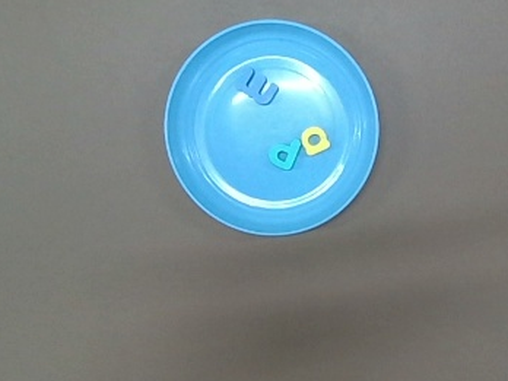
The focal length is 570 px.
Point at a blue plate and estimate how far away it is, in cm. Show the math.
Location: (272, 111)
Endpoints: (164, 127), (378, 127)
Size in the image = 378 - 164 = 214 px
Actual size: about 19.9 cm
Depth = focal length * actual size / size in the image = 570 * 19.9 / 214 = 53.0 cm
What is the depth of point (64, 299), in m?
0.57
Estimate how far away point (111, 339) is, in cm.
57.5
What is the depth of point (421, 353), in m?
0.58
